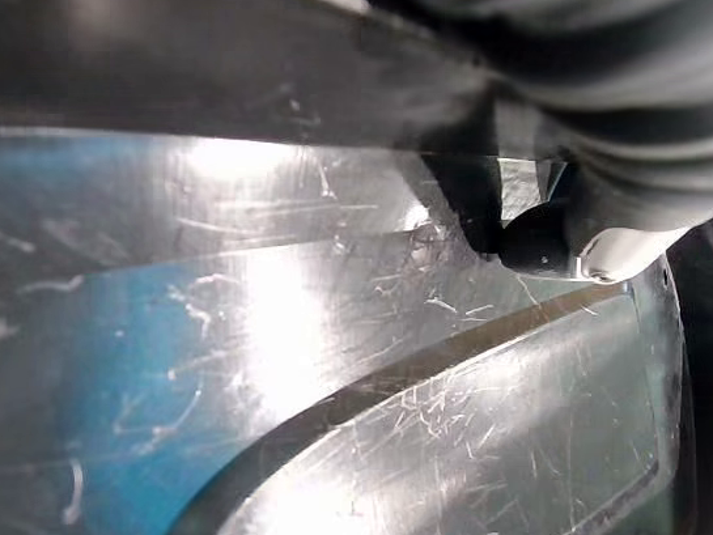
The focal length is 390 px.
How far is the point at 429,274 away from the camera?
94mm

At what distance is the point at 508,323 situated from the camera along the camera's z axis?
0.111 metres

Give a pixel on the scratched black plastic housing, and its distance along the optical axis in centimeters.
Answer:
(335,360), 7.9 centimeters

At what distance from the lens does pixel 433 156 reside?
0.092m

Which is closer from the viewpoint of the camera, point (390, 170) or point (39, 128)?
point (39, 128)

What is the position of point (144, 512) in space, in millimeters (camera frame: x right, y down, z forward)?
(-34, 39, 62)

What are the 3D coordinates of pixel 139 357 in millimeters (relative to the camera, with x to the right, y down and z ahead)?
(-33, 14, 61)

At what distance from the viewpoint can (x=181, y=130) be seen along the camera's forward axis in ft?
0.208

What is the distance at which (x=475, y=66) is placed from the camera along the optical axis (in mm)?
60

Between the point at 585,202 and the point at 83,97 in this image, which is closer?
the point at 83,97

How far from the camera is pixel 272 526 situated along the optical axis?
0.091 m

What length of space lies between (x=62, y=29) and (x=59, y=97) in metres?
0.011

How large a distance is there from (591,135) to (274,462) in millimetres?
80

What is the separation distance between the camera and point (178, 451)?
64 millimetres

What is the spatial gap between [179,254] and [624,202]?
8.0 centimetres

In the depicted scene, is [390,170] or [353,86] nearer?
[353,86]

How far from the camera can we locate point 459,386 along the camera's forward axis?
10.0 cm

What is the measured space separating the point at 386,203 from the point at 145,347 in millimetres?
53
